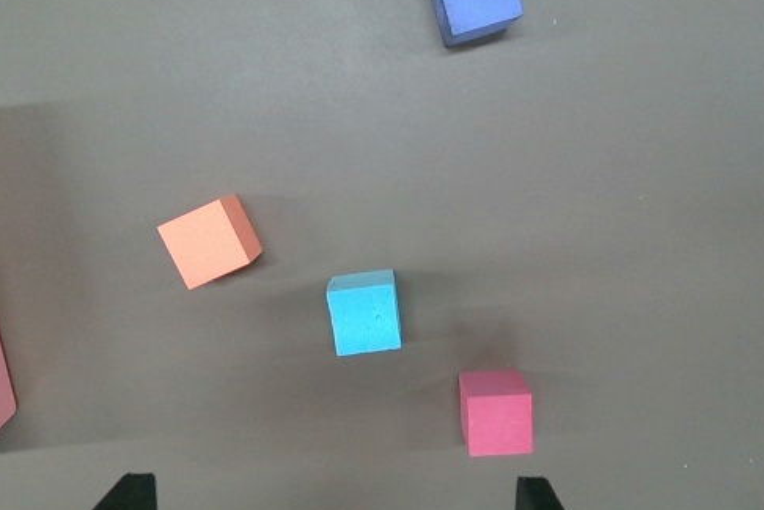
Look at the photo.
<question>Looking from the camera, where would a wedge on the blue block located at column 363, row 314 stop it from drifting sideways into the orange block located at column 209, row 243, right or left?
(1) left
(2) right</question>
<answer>1</answer>
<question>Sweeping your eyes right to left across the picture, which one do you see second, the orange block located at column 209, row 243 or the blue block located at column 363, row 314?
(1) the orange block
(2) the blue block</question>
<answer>1</answer>
